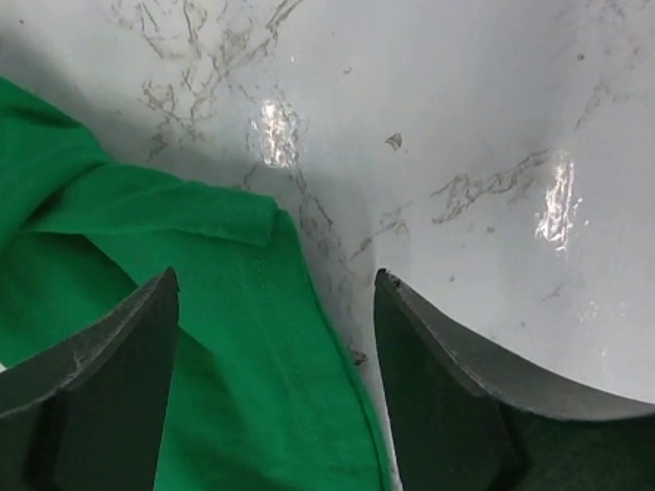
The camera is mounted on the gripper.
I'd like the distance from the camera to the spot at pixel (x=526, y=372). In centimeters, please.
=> 8.9 centimeters
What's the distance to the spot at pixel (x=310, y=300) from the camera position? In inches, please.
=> 7.4 inches
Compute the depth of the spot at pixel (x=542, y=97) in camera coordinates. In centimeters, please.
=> 17.3 centimeters
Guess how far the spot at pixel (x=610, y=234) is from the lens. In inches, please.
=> 7.0 inches
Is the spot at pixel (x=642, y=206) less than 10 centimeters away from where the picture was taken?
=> no
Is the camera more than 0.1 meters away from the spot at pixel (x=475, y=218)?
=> yes
